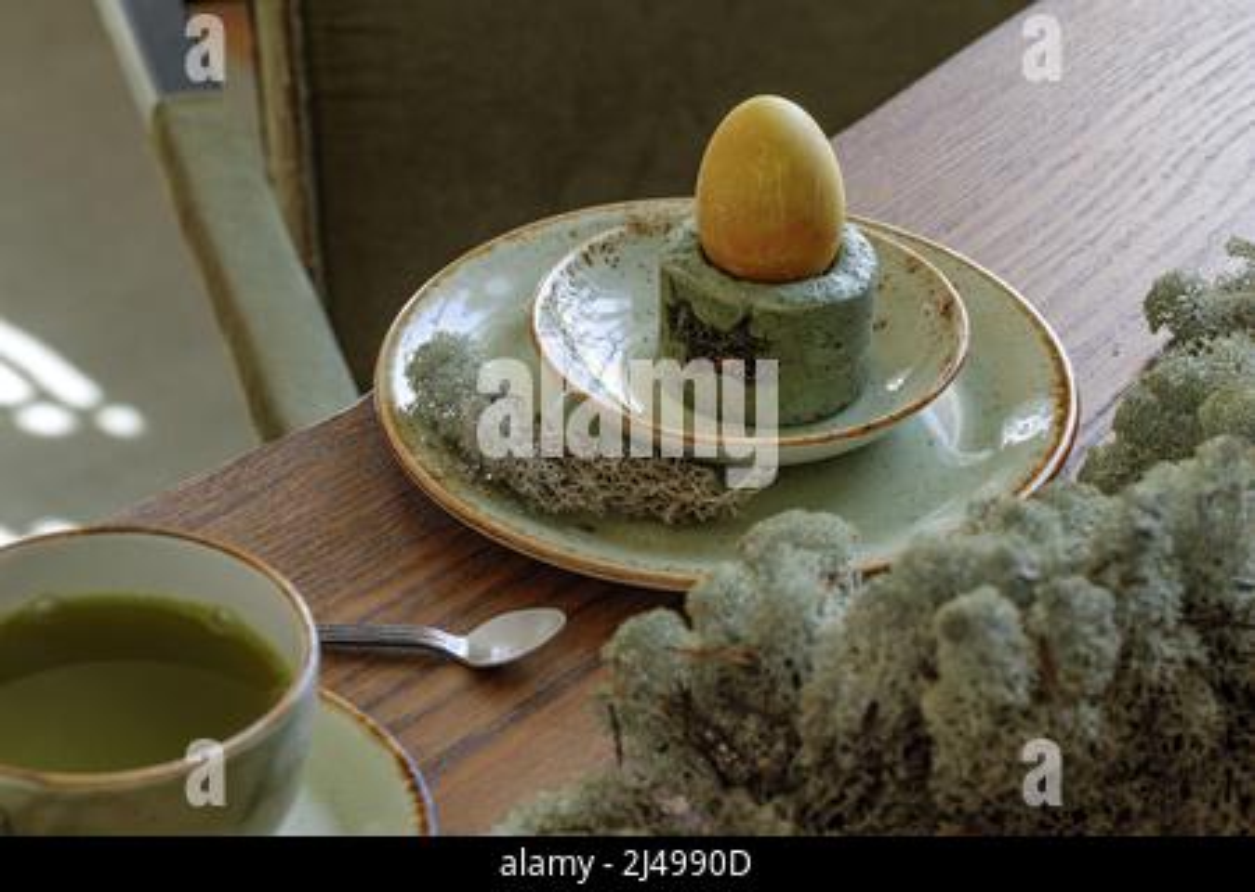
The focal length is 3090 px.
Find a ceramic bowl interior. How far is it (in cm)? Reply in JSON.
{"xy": [623, 333], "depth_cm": 94.3}
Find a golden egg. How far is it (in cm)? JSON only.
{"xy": [771, 193], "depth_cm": 88.1}
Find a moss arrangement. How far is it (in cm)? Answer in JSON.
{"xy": [556, 475], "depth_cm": 86.0}
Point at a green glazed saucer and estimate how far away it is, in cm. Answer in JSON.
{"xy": [860, 483], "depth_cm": 88.1}
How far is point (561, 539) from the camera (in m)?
0.848
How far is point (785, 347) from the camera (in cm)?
89.2
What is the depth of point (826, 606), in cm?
72.3
